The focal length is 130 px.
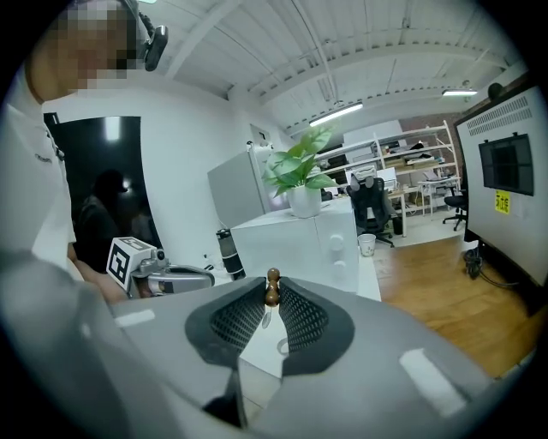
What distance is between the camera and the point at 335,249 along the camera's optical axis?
30.4 centimetres

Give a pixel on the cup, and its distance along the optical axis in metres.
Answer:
[366, 246], 0.448 metres

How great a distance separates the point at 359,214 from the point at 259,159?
160.4cm

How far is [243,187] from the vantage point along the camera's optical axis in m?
0.965

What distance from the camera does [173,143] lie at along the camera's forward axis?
33.65 inches

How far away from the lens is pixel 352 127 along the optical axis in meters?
2.923

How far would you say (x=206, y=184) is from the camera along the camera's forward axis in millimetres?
1122

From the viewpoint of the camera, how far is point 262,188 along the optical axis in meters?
0.905

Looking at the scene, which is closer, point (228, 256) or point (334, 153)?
point (228, 256)

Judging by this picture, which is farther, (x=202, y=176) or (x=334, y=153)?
(x=334, y=153)

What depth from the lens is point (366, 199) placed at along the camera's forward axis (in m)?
1.518

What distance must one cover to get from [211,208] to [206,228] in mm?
190

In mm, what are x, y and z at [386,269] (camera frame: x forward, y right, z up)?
(379, 423, -201)

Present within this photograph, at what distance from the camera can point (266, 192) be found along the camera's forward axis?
93.3 cm

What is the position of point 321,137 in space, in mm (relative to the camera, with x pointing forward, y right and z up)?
(215, 89, 150)

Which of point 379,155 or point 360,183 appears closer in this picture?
point 360,183

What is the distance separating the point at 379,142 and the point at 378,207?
1.977m

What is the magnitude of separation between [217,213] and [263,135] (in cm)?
137.3
